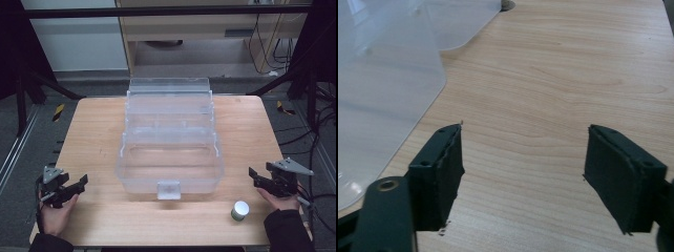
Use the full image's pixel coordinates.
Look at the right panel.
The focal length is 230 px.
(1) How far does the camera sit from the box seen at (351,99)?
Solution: ~5.9 inches
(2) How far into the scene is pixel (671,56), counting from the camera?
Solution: ~10.5 inches
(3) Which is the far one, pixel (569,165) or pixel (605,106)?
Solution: Pixel (605,106)
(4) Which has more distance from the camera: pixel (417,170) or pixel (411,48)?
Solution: Pixel (411,48)
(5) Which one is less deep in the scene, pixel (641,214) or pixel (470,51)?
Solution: Pixel (641,214)
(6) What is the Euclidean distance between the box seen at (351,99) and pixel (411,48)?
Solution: ~2.6 inches
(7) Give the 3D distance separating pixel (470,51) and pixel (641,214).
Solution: ~10.6 inches
